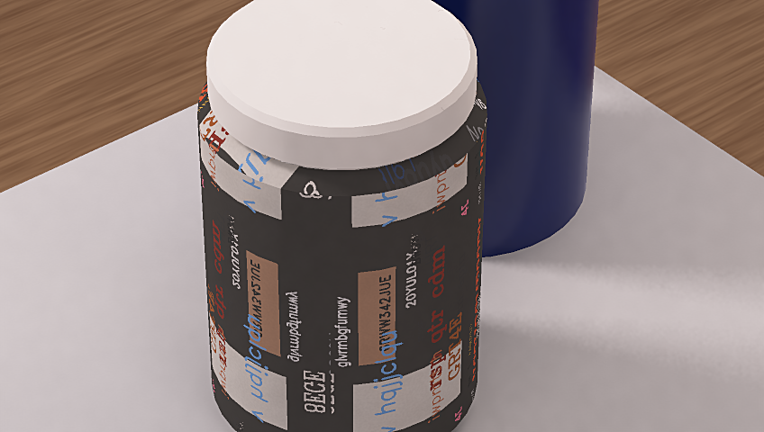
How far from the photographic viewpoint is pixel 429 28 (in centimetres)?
72.2

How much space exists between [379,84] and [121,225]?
0.189 m

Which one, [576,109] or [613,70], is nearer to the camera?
[576,109]

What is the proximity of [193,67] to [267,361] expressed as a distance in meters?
1.353

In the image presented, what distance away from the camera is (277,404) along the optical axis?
749 mm

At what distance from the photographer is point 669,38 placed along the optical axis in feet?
6.930

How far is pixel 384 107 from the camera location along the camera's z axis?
691 millimetres

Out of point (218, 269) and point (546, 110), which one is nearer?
point (218, 269)

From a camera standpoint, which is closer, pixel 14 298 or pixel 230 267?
pixel 230 267

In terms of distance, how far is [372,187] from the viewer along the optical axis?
27.29 inches

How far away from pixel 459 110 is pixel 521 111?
0.114m

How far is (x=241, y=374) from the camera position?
29.63 inches

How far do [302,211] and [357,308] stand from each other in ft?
0.126

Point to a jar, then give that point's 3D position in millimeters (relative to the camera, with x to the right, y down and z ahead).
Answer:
(342, 215), at (-11, 0, 696)

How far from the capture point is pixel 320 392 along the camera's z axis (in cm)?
74.0

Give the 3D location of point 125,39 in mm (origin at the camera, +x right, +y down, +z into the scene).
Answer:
(-218, -151, 2109)

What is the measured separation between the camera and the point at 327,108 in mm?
691

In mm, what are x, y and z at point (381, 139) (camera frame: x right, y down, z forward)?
(0, -21, 686)
